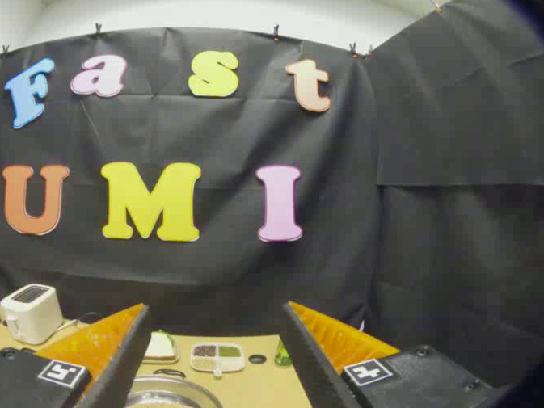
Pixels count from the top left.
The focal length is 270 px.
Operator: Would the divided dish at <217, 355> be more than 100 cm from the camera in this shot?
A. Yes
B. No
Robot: B. No
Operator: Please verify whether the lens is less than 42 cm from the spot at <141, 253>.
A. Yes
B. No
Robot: B. No
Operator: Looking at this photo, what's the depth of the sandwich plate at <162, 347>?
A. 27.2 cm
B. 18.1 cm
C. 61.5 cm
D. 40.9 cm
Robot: C. 61.5 cm
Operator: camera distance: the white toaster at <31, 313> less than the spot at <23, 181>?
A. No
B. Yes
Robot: B. Yes
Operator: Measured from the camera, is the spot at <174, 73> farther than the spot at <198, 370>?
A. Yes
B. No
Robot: A. Yes
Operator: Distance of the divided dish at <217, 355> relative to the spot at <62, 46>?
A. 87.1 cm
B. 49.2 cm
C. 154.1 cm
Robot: C. 154.1 cm
